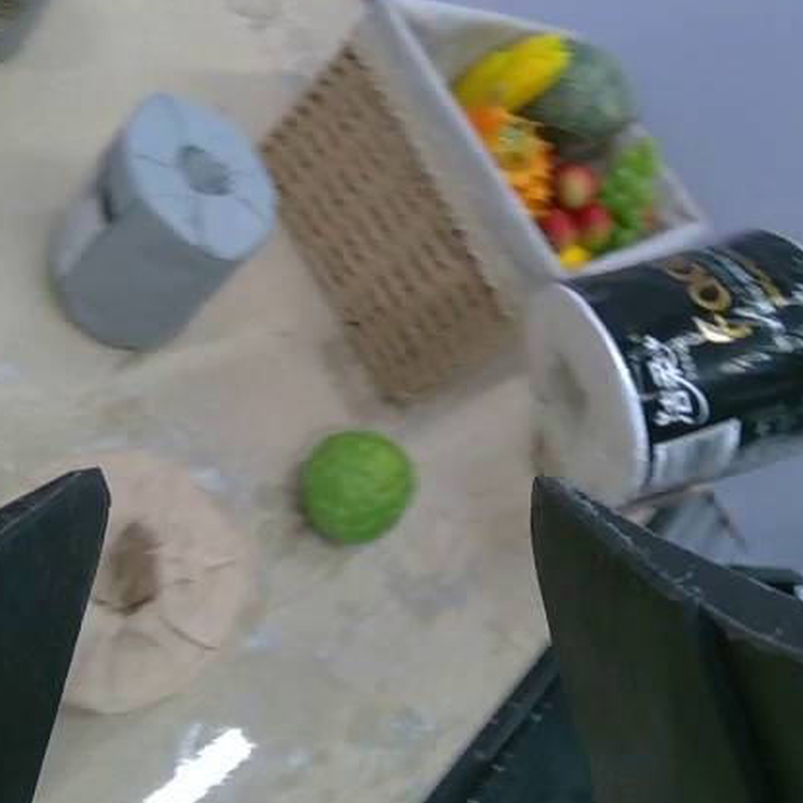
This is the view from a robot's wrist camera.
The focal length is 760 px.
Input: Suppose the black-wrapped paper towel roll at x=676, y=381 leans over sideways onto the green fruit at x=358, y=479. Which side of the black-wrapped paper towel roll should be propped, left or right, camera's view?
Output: Left.
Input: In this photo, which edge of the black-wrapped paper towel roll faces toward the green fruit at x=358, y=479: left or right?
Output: Left.
